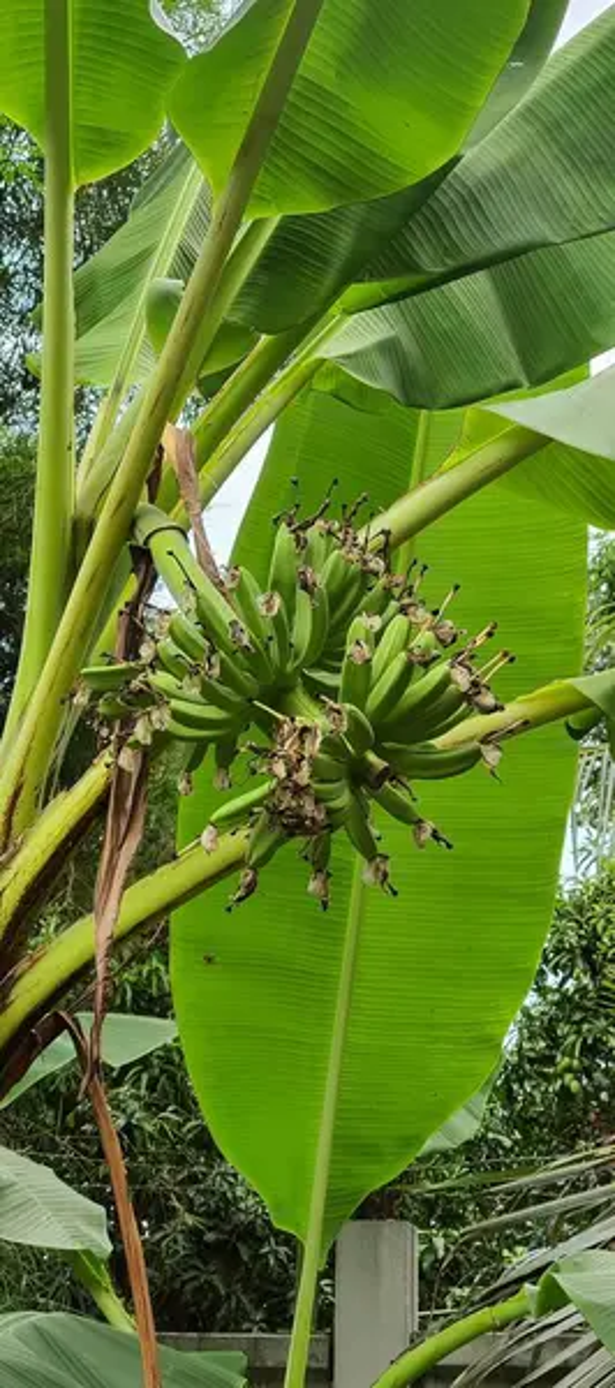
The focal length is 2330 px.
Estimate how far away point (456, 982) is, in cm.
310.1
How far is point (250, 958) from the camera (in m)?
3.048
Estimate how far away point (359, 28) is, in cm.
238.7
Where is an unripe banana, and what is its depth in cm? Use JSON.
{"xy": [253, 621], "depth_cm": 217.2}
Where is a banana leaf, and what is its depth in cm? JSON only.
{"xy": [442, 898], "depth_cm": 308.5}
